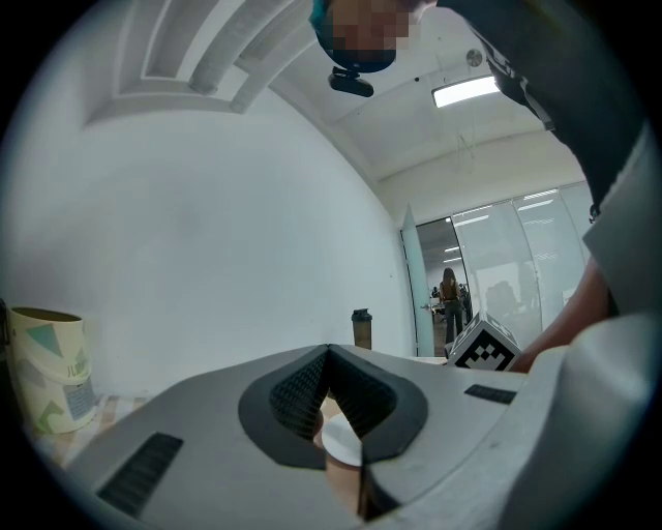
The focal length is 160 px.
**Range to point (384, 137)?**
1.9m

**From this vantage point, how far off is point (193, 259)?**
0.3m

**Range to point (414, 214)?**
2.5m

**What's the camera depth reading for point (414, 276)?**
2.2m

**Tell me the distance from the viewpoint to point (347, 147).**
1.9m

